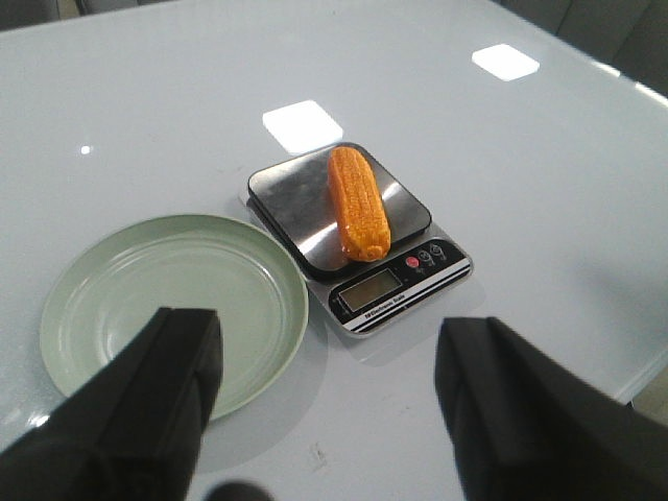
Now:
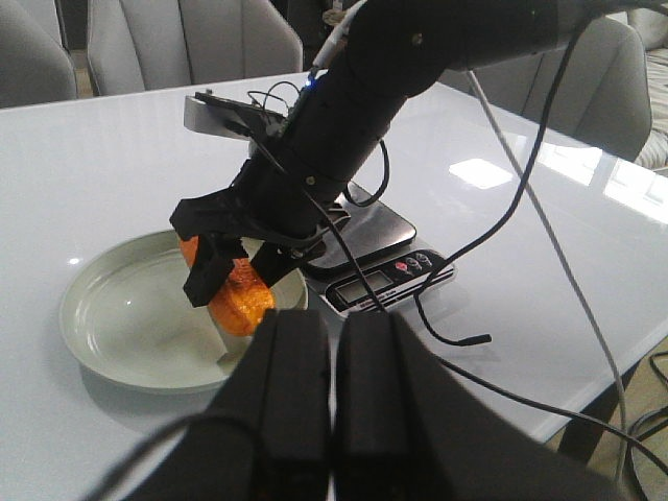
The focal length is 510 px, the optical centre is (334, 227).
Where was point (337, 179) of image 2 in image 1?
moved
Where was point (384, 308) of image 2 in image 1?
[392, 318]
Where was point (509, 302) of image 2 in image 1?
[528, 300]
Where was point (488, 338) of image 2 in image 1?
hidden
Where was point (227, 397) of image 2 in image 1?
on the gripper
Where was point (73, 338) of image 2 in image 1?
[55, 361]
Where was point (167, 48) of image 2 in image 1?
out of view
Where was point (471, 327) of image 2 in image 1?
hidden
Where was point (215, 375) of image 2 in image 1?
hidden
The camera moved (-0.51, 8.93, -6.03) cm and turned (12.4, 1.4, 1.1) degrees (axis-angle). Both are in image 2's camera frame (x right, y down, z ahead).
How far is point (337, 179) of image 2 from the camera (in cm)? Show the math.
Same point in image 1: it moved, so can't triangulate
Depth ≈ 34.3 cm
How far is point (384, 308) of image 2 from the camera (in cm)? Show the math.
Same point in image 1: (392, 318)
Lens distortion: small
Corrected for the turn = (392, 318) rotated by (-12.4, -1.4, -1.1) degrees = (386, 437)
Disparity in y = 437 - 308 = 129 px
Pixels from centre = 437 - 227 = 210 px
Depth = (focal length · move down - pixels from centre · move ahead) / disparity = (510 · 8.93 - 210 · (-6.03)) / 129 = (4554.3 - (-1266.3)) / 129 = 5820.6 / 129 = 45.1 cm
